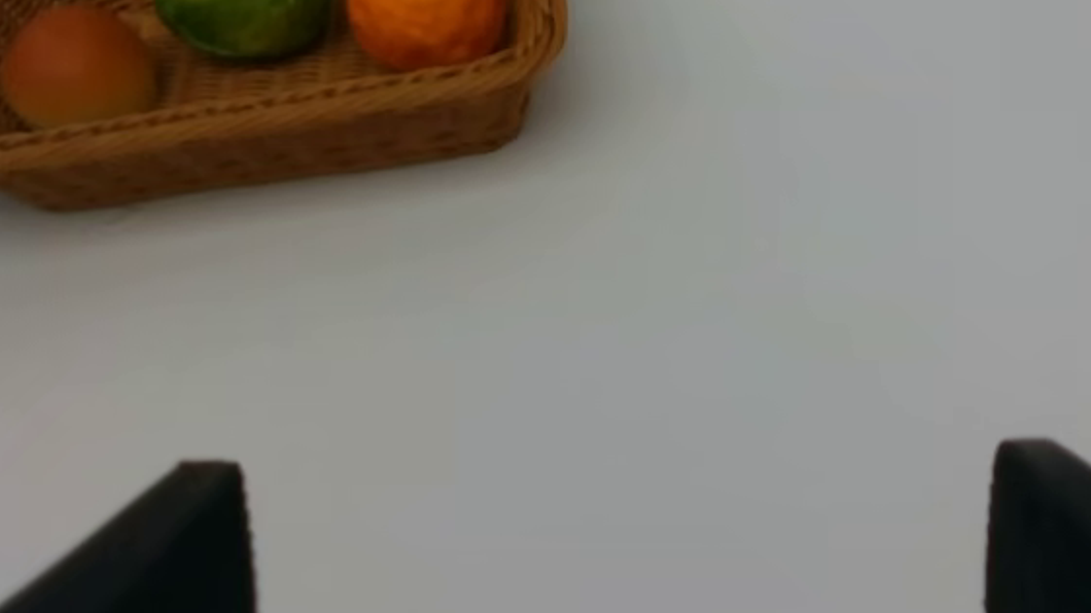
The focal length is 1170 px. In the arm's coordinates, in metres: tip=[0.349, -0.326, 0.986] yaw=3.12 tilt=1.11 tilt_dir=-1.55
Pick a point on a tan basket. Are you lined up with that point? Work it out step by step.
Tan basket: at (321, 111)
Going straight down, the gripper lands: below the image
Gap right in the image ≈ -0.129 m
Gap up in the image ≈ 0.296 m
Image right, in the arm's axes = (cos(yaw), sin(yaw)) = (cos(3.12), sin(3.12)) = (-1.000, 0.022)
Image up, in the arm's axes = (-sin(yaw), cos(yaw)) = (-0.022, -1.000)
Move = gap right × image right + gap up × image up = -0.129 × (-1.000, 0.022) + 0.296 × (-0.022, -1.000) = (0.122, -0.299) m
Goal = tip + move = (0.349, -0.326) + (0.122, -0.299) = (0.471, -0.625) m
Length of the move = √(0.122² + (-0.299)²) = 0.323 m
Lined up (within 0.02 m)? 0.323 ≥ 0.02, so no
